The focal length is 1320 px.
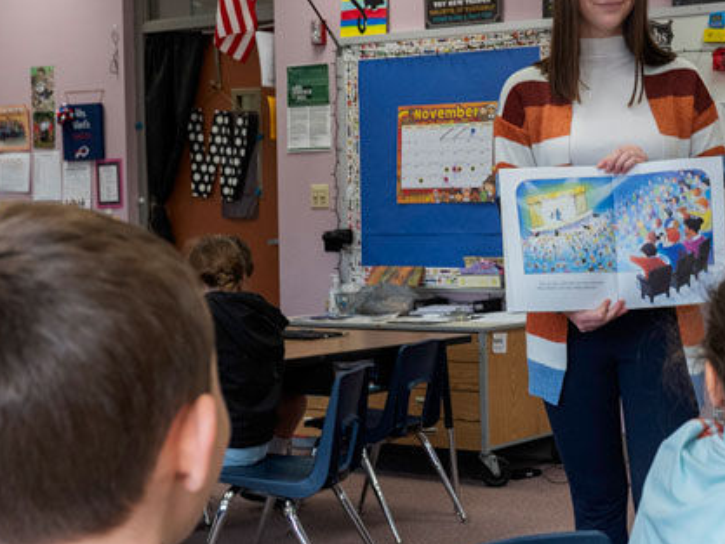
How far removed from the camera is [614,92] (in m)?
2.48

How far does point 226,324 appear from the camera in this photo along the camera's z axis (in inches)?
156

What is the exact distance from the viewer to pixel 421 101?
21.7 feet

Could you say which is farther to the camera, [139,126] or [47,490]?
[139,126]

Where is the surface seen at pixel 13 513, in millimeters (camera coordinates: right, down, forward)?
(-189, 132, 741)

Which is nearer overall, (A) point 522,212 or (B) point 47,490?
(B) point 47,490

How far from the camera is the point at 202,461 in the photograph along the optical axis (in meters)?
0.78

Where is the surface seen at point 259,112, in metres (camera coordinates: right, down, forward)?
(-0.57, -0.91, 7.72)

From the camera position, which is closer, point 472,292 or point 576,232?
point 576,232

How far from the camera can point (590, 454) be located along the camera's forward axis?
2365 millimetres

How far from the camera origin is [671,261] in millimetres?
2358

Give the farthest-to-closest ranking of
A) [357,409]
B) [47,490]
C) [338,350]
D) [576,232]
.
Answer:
[338,350] → [357,409] → [576,232] → [47,490]

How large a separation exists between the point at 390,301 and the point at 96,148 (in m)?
2.57

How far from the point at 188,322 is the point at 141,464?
0.27 feet

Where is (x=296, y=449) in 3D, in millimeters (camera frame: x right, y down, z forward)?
(-290, 786, 5885)

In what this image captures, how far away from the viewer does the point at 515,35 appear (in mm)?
6318

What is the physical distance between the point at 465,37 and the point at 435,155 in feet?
1.94

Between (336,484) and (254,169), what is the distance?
13.0 feet

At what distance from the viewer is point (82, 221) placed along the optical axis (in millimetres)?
770

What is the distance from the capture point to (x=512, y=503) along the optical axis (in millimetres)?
5356

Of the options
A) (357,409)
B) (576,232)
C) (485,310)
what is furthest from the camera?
(485,310)

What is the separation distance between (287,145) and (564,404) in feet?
16.3

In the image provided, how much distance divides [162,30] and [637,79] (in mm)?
5781
